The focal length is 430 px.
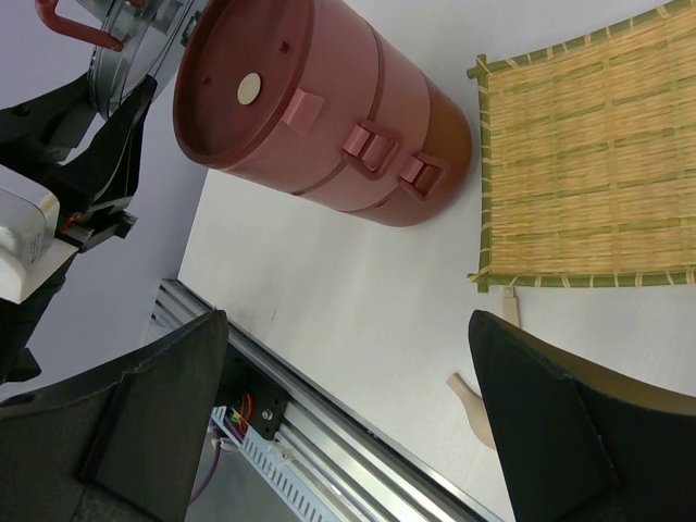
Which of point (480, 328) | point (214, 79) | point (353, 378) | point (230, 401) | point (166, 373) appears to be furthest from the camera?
point (230, 401)

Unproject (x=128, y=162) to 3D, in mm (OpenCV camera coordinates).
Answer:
(-146, -67, 277)

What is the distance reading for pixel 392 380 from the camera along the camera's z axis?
443 mm

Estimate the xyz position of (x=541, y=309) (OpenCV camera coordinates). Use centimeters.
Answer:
(15.8, 3.7, 35.6)

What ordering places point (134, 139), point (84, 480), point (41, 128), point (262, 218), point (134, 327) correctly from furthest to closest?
point (134, 327) → point (262, 218) → point (134, 139) → point (41, 128) → point (84, 480)

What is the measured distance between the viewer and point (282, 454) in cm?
53.1

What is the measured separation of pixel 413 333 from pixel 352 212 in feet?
0.462

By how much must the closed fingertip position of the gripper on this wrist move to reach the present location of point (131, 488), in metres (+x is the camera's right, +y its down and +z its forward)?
(-0.043, 0.026, -0.063)

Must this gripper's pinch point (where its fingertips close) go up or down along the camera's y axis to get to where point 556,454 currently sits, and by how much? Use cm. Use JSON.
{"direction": "down", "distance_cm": 2.0}

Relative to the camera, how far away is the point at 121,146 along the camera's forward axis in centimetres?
23.8

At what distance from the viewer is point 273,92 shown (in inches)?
10.24

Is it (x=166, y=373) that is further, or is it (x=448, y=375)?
(x=448, y=375)

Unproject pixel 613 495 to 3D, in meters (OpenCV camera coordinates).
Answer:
(0.044, 0.038, 0.070)

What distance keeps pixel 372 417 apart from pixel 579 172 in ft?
1.009

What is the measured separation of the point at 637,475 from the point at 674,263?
11.62 inches

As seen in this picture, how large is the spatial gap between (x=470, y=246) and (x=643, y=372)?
0.170 metres

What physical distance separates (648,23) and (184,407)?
16.16 inches

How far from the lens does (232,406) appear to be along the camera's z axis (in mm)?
585

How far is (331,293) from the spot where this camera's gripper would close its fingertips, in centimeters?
36.8

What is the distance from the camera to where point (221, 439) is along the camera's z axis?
2.019 feet

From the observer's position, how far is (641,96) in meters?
0.324

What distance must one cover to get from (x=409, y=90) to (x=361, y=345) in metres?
0.274

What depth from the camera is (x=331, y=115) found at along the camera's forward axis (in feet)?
0.870

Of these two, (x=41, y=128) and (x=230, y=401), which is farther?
(x=230, y=401)

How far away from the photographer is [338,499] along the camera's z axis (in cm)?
46.7

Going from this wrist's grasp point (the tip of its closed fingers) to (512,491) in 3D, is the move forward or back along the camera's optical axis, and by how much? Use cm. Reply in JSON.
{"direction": "back", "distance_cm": 3.6}

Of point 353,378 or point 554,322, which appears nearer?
point 554,322
